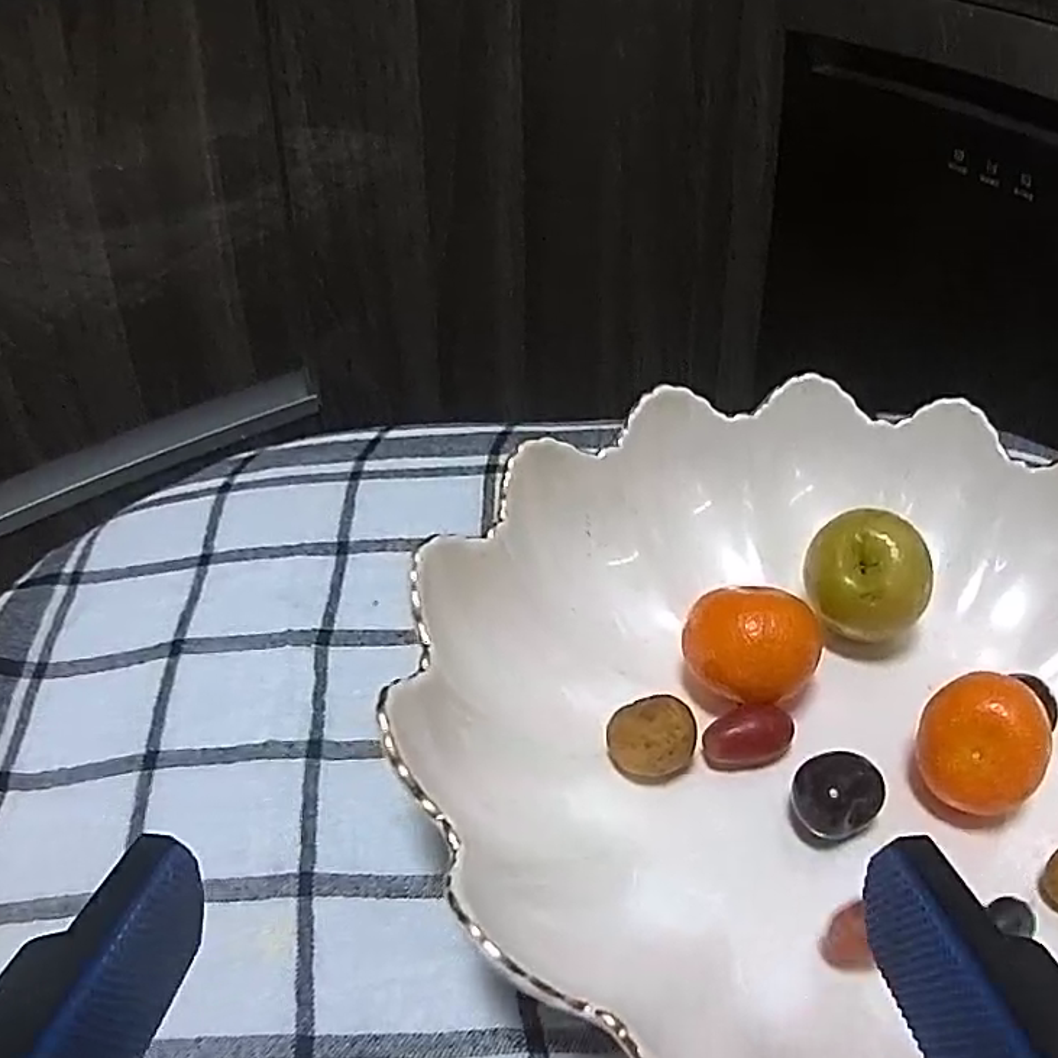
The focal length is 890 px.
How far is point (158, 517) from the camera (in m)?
0.393
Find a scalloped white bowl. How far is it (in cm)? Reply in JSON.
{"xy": [667, 913], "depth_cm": 24.2}
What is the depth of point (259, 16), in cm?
42.9
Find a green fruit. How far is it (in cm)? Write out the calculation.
Pixel: (869, 560)
Opposite edges: (869, 508), (869, 641)
Size in pixels = 641 − 508 = 133 px
Real size ≈ 4.7 cm
Depth = focal length × real size ÷ size in pixels = 890 × 4.7 ÷ 133 = 31.5 cm
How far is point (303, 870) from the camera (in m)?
0.260
